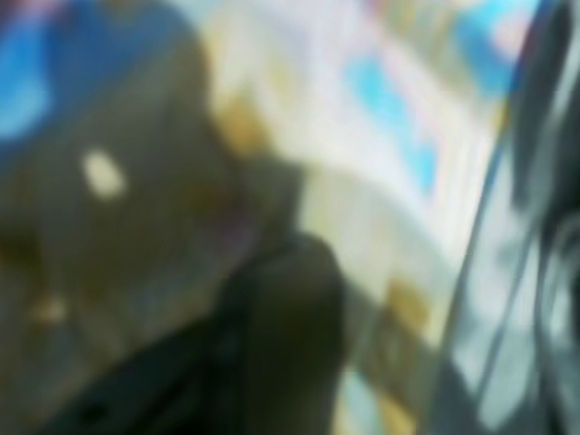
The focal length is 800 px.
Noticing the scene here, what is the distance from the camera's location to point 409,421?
114 mm

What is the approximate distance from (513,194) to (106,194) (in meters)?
0.051

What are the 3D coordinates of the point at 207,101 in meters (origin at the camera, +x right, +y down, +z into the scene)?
(-0.009, -0.013, 0.105)

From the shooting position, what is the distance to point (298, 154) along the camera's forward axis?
10.6cm

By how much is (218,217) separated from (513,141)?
0.039 m

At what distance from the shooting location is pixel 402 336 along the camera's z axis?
111 millimetres

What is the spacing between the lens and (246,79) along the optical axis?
104 mm

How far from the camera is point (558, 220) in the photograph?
4.13 inches

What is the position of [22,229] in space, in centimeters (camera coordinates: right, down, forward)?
(-3.1, 0.2, 11.2)

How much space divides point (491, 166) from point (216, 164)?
0.113 feet

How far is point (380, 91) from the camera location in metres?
0.103

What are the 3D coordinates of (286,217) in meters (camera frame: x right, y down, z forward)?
(0.000, 0.000, 0.108)

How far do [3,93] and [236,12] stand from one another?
0.028m

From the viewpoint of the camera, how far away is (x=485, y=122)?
103 mm

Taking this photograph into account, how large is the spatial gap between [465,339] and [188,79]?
48mm

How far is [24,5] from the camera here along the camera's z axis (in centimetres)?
10.5

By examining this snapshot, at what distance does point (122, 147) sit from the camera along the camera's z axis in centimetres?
10.8
